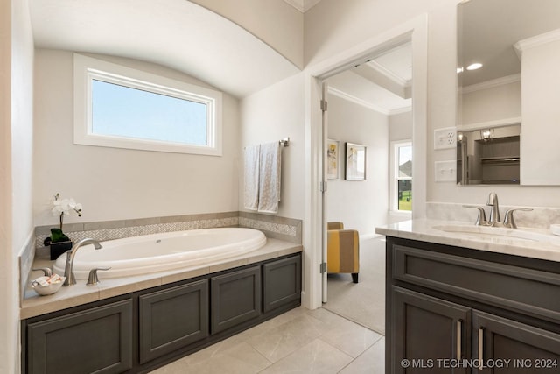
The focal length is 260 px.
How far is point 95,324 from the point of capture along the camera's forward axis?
1472mm

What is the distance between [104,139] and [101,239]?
920 millimetres

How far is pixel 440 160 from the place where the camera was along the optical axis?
63.4 inches

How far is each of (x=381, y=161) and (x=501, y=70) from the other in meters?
4.16

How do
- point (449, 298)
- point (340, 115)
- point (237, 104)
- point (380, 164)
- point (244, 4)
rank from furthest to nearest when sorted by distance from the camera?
point (380, 164)
point (340, 115)
point (237, 104)
point (244, 4)
point (449, 298)

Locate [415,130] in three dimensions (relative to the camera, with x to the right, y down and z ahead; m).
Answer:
(0.88, -0.36, 1.72)

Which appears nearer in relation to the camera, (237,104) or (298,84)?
(298,84)

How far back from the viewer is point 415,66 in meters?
1.71

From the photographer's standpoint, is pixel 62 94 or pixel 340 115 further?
pixel 340 115

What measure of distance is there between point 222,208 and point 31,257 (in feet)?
5.76

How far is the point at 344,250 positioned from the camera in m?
3.08

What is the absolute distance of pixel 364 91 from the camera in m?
4.36

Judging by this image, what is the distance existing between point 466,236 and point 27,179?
8.18 feet

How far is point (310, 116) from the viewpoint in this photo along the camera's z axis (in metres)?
2.47

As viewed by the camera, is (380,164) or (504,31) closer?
(504,31)

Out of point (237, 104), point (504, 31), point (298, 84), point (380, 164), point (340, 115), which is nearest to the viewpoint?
point (504, 31)

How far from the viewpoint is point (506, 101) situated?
1.44 meters

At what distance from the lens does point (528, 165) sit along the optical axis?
135 cm

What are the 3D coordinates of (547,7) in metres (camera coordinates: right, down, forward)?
(1.32, -0.89, 1.31)

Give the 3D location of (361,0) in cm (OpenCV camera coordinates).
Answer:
(64, -147, 208)

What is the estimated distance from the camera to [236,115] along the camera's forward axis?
11.1 ft

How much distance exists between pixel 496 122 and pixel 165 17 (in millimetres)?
2320

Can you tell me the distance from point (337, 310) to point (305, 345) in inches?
24.7
